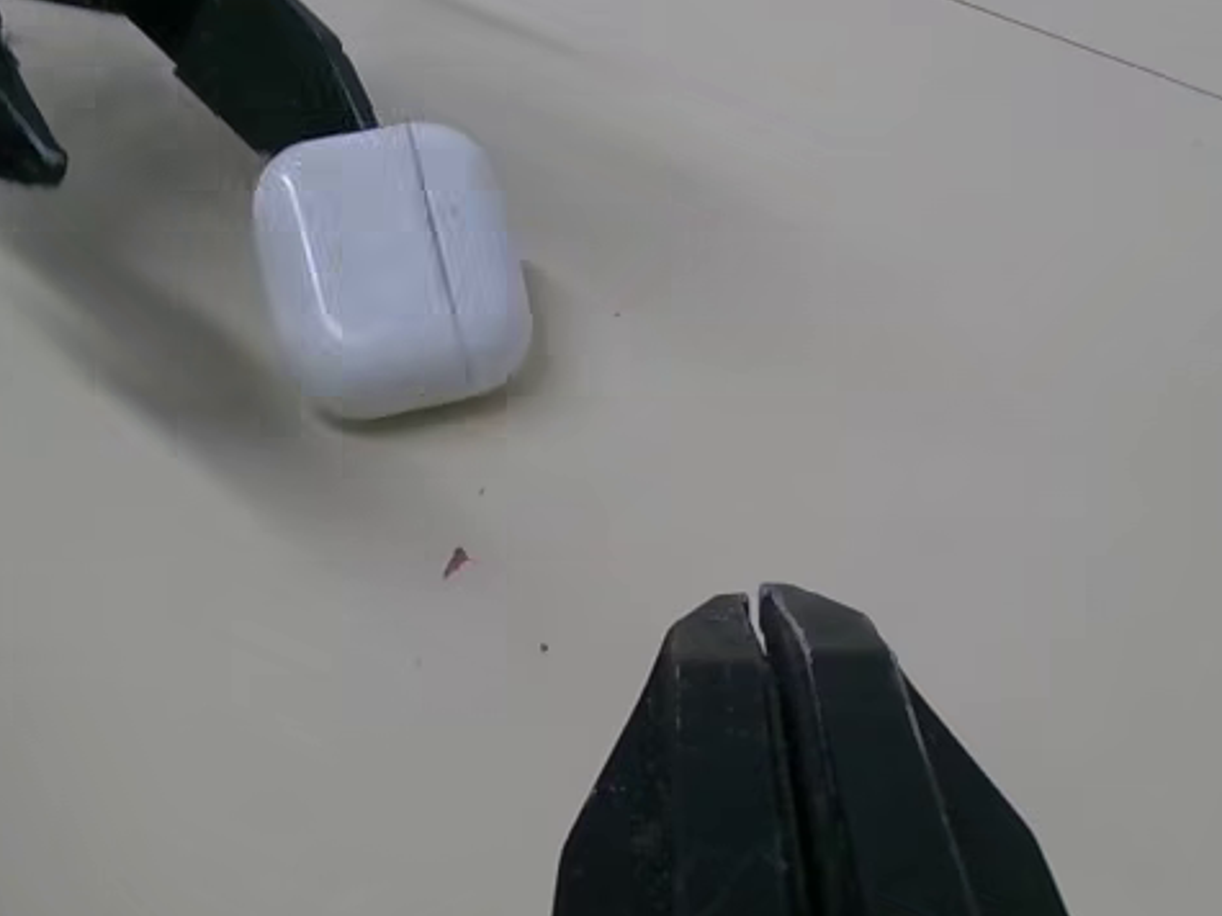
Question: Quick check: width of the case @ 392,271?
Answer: 5 centimetres

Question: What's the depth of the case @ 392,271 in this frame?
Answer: 18 centimetres

